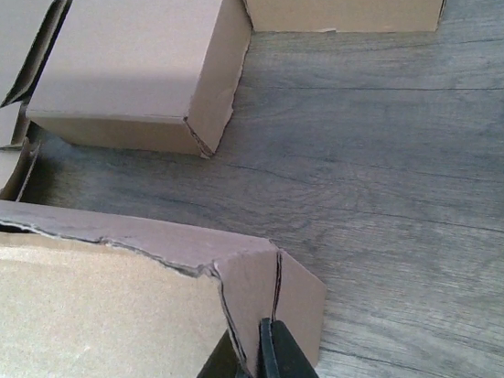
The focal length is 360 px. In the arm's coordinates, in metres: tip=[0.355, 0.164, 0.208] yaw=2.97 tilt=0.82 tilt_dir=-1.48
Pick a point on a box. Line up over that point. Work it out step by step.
Box: at (141, 75)
Spot straight below the gripper: (256, 342)
Gap right in the picture ≈ -0.144 m
Gap up in the picture ≈ 0.227 m
Picture right, in the arm's axes = (cos(yaw), sin(yaw)) = (cos(2.97), sin(2.97)) = (-0.985, 0.171)
Picture up, in the arm's axes = (-sin(yaw), cos(yaw)) = (-0.171, -0.985)
Move = gap right · picture right + gap up · picture up = -0.144 · (-0.985, 0.171) + 0.227 · (-0.171, -0.985) = (0.103, -0.248) m
Goal = tip + move = (0.355, 0.164) + (0.103, -0.248) = (0.458, -0.084) m
Distance to move = √(0.103² + (-0.248)²) = 0.269 m
Lined up already (within 0.02 m)? 0.269 ≥ 0.02, so no
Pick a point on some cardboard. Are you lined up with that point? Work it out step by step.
Cardboard: at (97, 314)
Spot straight below the gripper: (256, 342)
Gap right in the picture ≈ -0.058 m
Gap up in the picture ≈ 0.008 m
Picture right, in the arm's axes = (cos(yaw), sin(yaw)) = (cos(2.97), sin(2.97)) = (-0.985, 0.171)
Picture up, in the arm's axes = (-sin(yaw), cos(yaw)) = (-0.171, -0.985)
Move = gap right · picture right + gap up · picture up = -0.058 · (-0.985, 0.171) + 0.008 · (-0.171, -0.985) = (0.056, -0.018) m
Goal = tip + move = (0.355, 0.164) + (0.056, -0.018) = (0.411, 0.146) m
Distance to move = √(0.056² + (-0.018)²) = 0.059 m
Lined up (within 0.02 m)? 0.059 ≥ 0.02, so no
